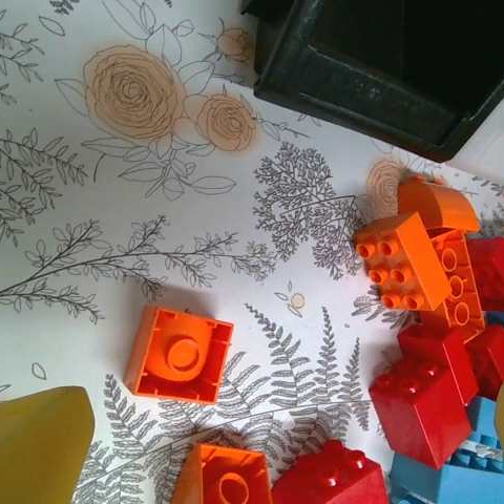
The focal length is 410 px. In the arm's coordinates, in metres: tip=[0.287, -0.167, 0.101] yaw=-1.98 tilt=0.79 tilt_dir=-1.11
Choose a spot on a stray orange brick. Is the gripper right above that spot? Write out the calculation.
Stray orange brick: at (180, 354)
Going straight down, the gripper lands at: (188, 365)
Gap right in the picture ≈ -0.003 m
Gap up in the picture ≈ 0.004 m
Picture right, in the arm's axes = (cos(yaw), sin(yaw)) = (cos(-1.98), sin(-1.98)) = (-0.398, -0.917)
Picture up, in the arm's axes = (-sin(yaw), cos(yaw)) = (0.917, -0.398)
Move = gap right · picture right + gap up · picture up = -0.003 · (-0.398, -0.917) + 0.004 · (0.917, -0.398) = (0.005, 0.001) m
Goal = tip + move = (0.287, -0.167) + (0.005, 0.001) = (0.292, -0.166) m
Length of the move = √(0.005² + 0.001²) = 0.005 m
Lined up (within 0.02 m)? 0.005 < 0.02, so yes
